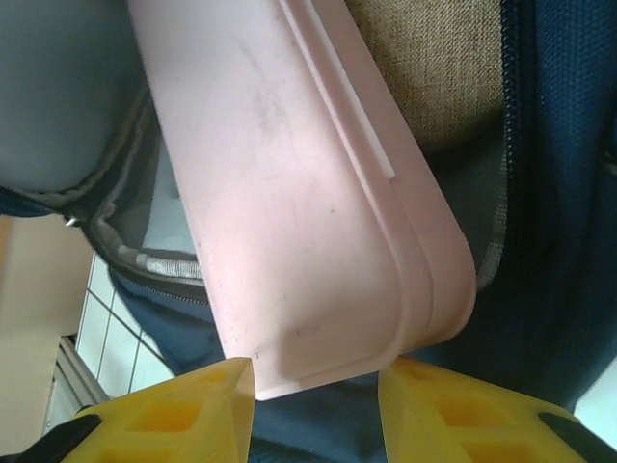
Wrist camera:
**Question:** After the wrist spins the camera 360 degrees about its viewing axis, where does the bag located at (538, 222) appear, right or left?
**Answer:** right

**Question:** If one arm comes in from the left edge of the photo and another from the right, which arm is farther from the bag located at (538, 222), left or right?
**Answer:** left

